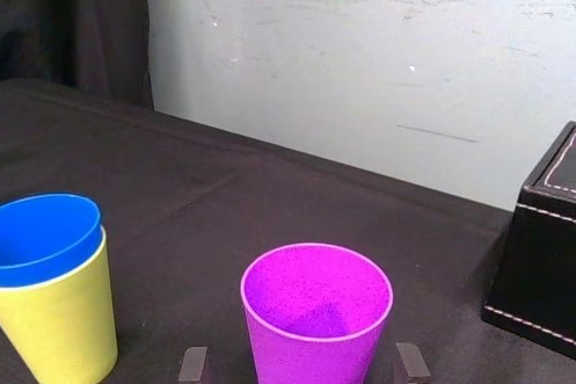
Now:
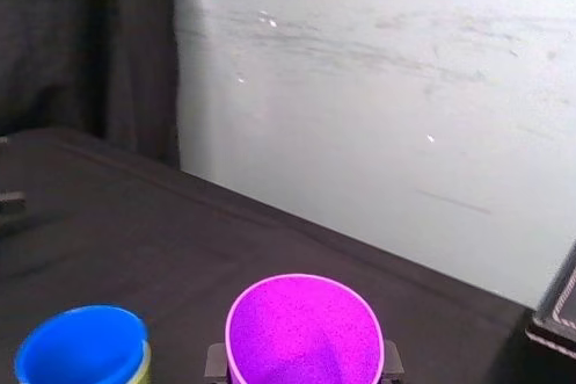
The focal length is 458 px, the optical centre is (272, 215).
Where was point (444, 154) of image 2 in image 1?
[426, 84]
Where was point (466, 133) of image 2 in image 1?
[448, 59]
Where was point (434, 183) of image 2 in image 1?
[416, 116]
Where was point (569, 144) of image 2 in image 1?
[554, 60]
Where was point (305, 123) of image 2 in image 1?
[283, 64]
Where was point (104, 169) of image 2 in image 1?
[73, 112]
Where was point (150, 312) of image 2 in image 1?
[119, 233]
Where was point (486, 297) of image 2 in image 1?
[472, 206]
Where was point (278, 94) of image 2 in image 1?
[254, 35]
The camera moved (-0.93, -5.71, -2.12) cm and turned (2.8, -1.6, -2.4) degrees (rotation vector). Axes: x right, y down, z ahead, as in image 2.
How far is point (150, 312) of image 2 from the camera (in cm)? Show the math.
In image 1: (119, 233)
Lens distortion: small
With the camera's turn undone = (119, 233) rotated by (-2.8, 1.6, 2.4) degrees = (132, 249)
Shift in y = 249 - 312 = -63 px
Pixels from centre = 249 - 215 = 34 px
Depth = (focal length × move down - pixels from centre × move ahead) / shift = (458 × (-5.71) - 34 × (-2.12)) / (-63) = (-2615.18 - (-72.08)) / (-63) = -2543.1 / (-63) = 40.4 cm
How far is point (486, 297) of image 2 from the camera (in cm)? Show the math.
In image 1: (472, 206)
Lens distortion: small
With the camera's turn undone = (472, 206) rotated by (-2.8, 1.6, 2.4) degrees = (487, 237)
Shift in y = 237 - 297 = -60 px
Pixels from centre = 237 - 215 = 22 px
Depth = (focal length × move down - pixels from centre × move ahead) / shift = (458 × (-5.71) - 22 × (-2.12)) / (-60) = (-2615.18 - (-46.64)) / (-60) = -2568.54 / (-60) = 42.8 cm
